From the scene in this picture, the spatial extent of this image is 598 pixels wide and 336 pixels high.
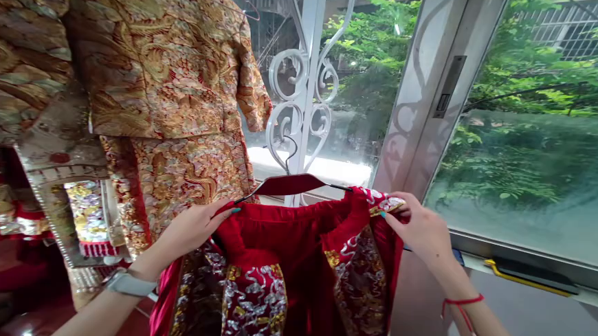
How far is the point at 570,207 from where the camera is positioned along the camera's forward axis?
520 mm

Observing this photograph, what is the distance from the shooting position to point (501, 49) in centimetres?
175.5

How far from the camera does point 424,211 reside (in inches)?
12.91

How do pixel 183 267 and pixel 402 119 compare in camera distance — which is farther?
pixel 402 119

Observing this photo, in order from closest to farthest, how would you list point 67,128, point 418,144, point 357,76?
point 67,128 < point 418,144 < point 357,76

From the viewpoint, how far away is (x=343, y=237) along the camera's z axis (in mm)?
420

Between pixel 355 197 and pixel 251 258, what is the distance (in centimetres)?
22.5

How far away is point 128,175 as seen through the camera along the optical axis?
1.606 ft

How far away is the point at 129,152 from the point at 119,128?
73 millimetres

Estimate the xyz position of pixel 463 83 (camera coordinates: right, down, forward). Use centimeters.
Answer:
(38.3, -26.1, 48.4)

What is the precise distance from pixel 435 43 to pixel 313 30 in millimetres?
339

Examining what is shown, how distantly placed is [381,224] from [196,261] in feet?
1.112

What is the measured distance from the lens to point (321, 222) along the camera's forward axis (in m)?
0.433

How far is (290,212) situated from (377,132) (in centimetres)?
42.1

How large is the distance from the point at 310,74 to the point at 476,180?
235.8cm

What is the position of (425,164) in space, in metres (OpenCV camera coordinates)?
(0.355, -0.013, 0.607)

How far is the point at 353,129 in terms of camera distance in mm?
671

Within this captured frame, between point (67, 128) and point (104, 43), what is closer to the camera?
point (104, 43)

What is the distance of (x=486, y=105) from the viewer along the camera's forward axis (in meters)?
2.507

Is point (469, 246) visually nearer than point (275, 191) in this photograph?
No

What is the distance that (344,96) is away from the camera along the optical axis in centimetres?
373.9

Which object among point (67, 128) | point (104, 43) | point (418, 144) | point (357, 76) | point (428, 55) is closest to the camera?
point (104, 43)

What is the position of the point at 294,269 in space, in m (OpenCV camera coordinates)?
(-0.007, 0.273, 0.464)
